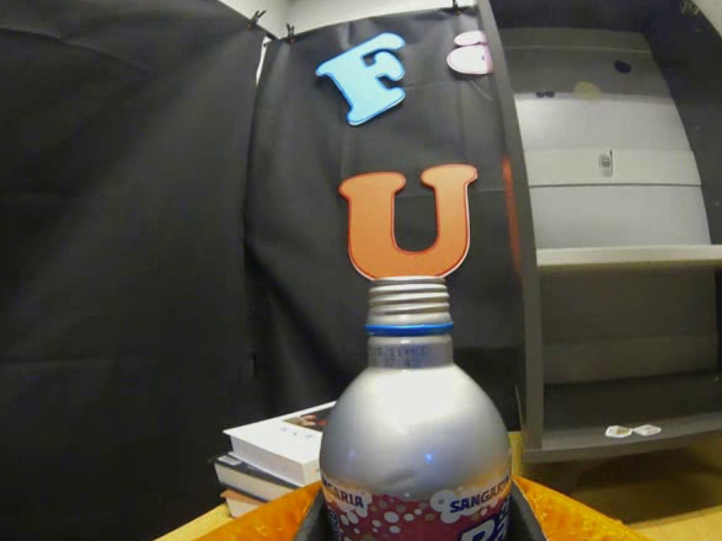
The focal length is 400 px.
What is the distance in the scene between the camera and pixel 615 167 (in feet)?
1.831

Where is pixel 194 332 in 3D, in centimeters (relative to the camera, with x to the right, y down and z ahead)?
(-37.0, 14.4, 80.5)

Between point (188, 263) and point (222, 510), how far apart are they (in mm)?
578

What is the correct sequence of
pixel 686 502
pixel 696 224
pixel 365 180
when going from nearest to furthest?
pixel 686 502 < pixel 696 224 < pixel 365 180

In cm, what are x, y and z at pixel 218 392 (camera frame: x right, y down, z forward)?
(-33.4, 30.1, 81.3)

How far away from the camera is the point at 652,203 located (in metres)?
0.530

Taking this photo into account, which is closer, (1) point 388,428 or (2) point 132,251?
(1) point 388,428

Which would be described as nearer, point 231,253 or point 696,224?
point 696,224

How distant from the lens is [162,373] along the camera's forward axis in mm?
733

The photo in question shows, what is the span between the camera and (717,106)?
373 mm

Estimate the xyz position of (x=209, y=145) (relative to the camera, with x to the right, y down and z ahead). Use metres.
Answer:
(-0.384, -0.353, 0.886)

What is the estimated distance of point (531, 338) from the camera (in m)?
0.321

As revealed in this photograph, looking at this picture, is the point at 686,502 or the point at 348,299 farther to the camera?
the point at 348,299

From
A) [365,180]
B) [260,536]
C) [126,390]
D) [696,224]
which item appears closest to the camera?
[260,536]

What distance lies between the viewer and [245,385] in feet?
2.843

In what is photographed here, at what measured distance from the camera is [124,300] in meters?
0.704

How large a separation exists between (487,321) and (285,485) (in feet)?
1.715

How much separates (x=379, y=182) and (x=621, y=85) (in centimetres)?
58.4

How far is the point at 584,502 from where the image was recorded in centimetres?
33.2

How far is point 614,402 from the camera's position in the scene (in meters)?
0.392

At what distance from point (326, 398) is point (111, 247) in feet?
2.044

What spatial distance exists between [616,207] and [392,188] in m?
0.483

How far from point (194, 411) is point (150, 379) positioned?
5.10 inches
